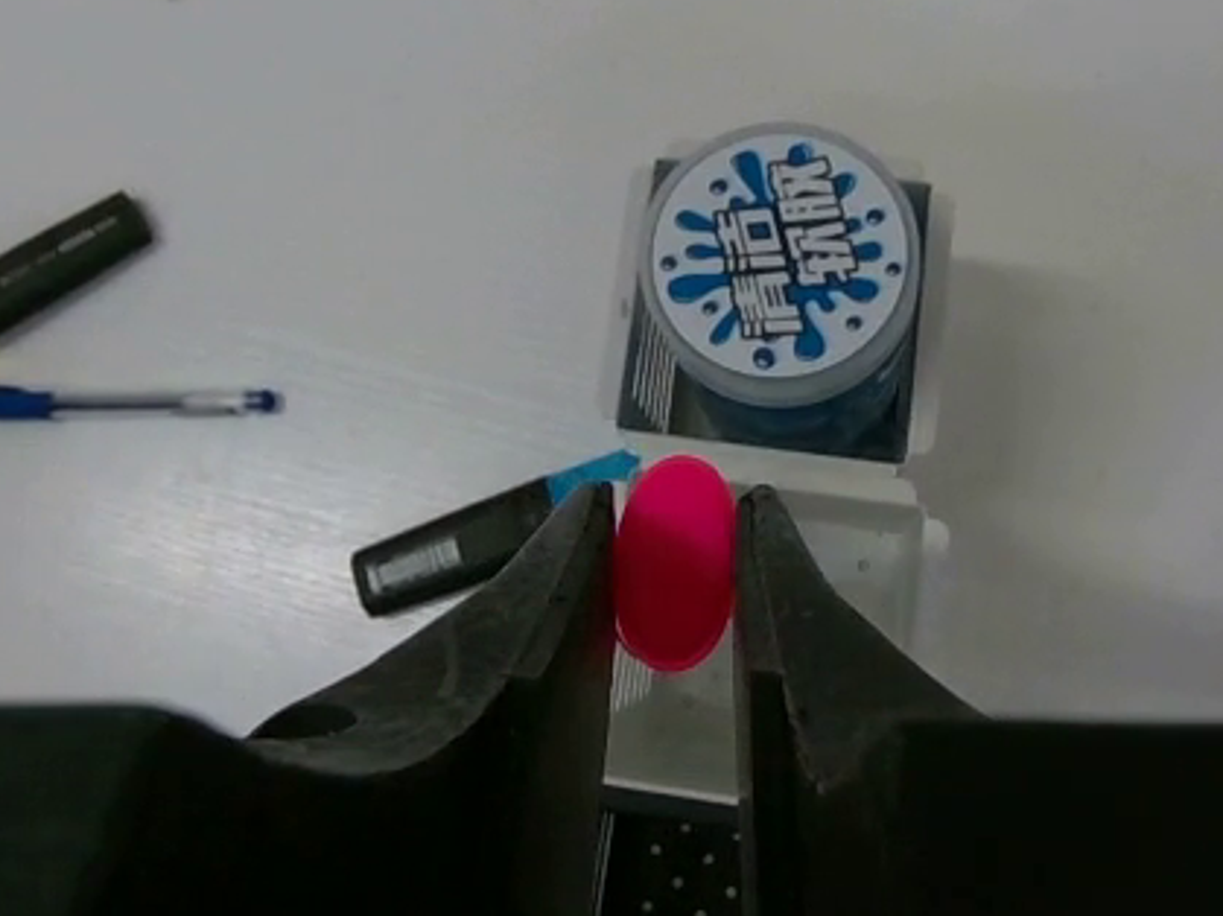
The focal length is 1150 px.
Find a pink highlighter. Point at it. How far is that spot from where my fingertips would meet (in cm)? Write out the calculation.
Where the fingertips would meet: at (675, 513), depth ≈ 14.9 cm
Pink highlighter: at (672, 564), depth ≈ 13.8 cm
Forward = object depth − fingertip depth = 13.8 − 14.9 = -1.1 cm
Right of the fingertips ≈ 0.0 cm
Down from the fingertips ≈ 0.5 cm
Total distance = √(forward² + right² + down²) = √((-1.1)² + 0.0² + 0.5²) = 1.2 cm
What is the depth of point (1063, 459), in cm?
38.3
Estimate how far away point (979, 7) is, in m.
0.421
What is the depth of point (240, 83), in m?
0.441
